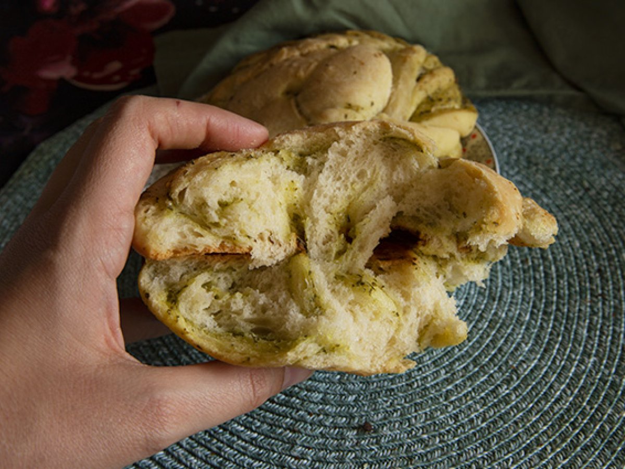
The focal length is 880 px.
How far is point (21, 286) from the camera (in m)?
0.255
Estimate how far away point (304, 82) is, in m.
0.375
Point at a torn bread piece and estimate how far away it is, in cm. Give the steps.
Pixel: (327, 246)
Opposite edges: (143, 268), (555, 224)
Apparent span = sqrt((555 - 143)^2 + (268 - 224)^2) = 414 px
Physical span: about 13.5 cm
Depth = focal length * physical span / apparent span = 880 * 13.5 / 414 = 28.7 cm
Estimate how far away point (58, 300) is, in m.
0.255
